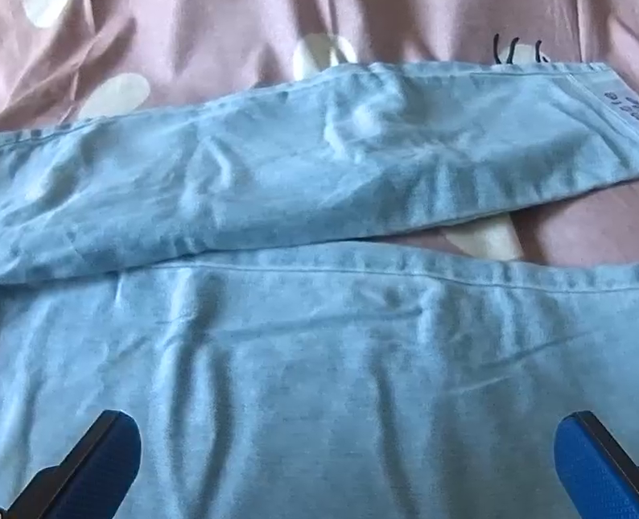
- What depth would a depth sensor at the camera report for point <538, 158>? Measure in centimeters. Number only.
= 28.4
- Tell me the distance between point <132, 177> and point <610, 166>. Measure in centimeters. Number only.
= 30.9
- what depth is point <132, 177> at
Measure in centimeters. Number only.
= 29.6
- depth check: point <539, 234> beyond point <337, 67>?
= nope
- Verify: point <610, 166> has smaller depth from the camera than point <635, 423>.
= nope
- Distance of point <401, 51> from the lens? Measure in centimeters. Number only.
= 38.7
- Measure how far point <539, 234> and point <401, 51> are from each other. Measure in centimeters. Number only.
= 20.7
